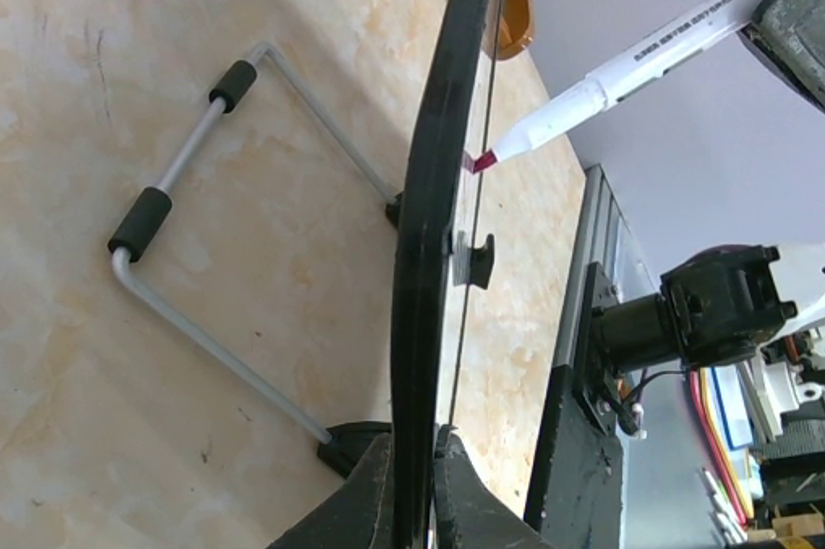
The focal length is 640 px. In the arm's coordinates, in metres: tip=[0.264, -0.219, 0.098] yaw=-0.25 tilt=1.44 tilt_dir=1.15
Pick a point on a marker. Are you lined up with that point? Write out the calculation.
Marker: pixel (722, 15)
Spot straight below the gripper: (189, 511)
Offset right in the picture ≈ 0.011 m
Offset up in the picture ≈ 0.097 m
Picture right, in the arm's axes = (cos(yaw), sin(yaw)) = (cos(-0.25), sin(-0.25)) = (0.969, -0.247)
Picture up, in the arm's axes = (-sin(yaw), cos(yaw)) = (0.247, 0.969)
Move = offset right × picture right + offset up × picture up = 0.011 × (0.969, -0.247) + 0.097 × (0.247, 0.969) = (0.035, 0.091) m
Target = tip + move = (0.264, -0.219) + (0.035, 0.091) = (0.299, -0.128) m
Distance to move = √(0.035² + 0.091²) = 0.097 m
Lined up (within 0.02 m)? 0.097 ≥ 0.02, so no
